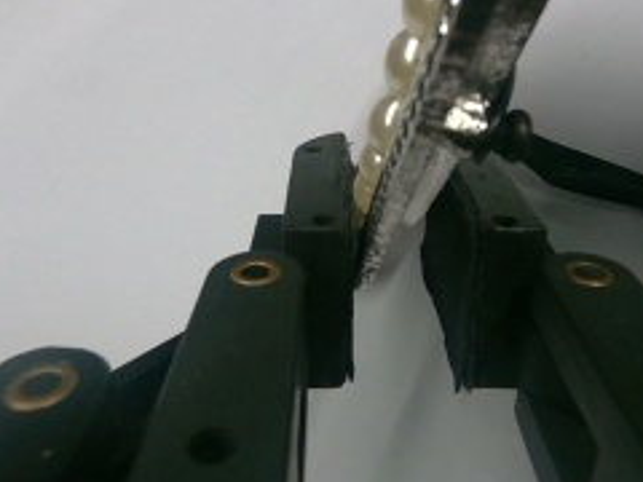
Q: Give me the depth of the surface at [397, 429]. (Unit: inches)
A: Estimated at 4.9 in.
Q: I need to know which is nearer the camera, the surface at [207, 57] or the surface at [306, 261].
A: It's the surface at [306, 261].
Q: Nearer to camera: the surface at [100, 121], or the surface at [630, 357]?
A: The surface at [630, 357].
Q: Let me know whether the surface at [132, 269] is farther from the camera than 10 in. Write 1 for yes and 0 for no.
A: 0
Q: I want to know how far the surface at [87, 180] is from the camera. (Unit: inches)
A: Roughly 7.5 in.
